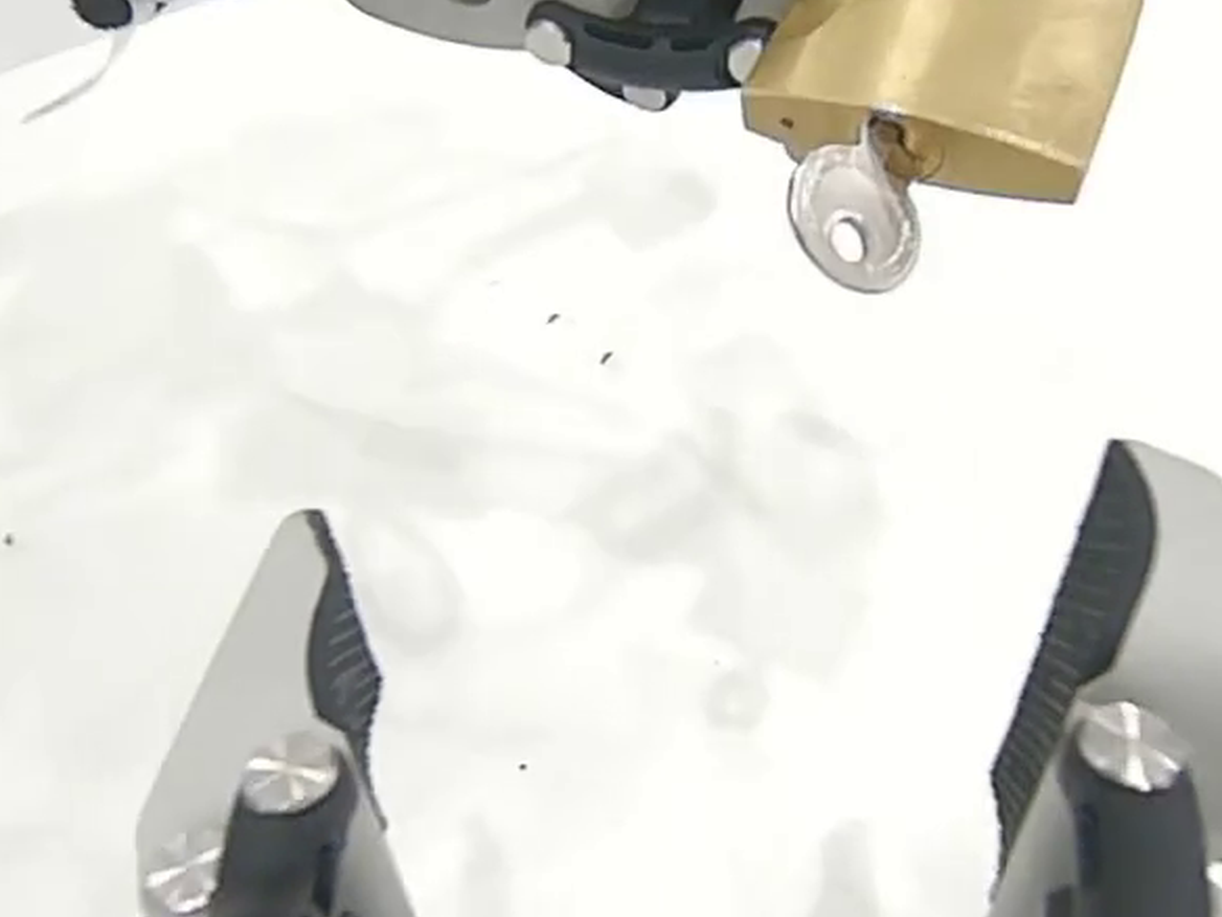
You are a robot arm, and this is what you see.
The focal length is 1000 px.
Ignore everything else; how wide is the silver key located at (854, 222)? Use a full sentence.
Side to side, the width of the silver key located at (854, 222) is about 0.016 metres.

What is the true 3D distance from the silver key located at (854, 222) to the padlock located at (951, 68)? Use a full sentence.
The Euclidean distance from the silver key located at (854, 222) to the padlock located at (951, 68) measures 0.023 metres.

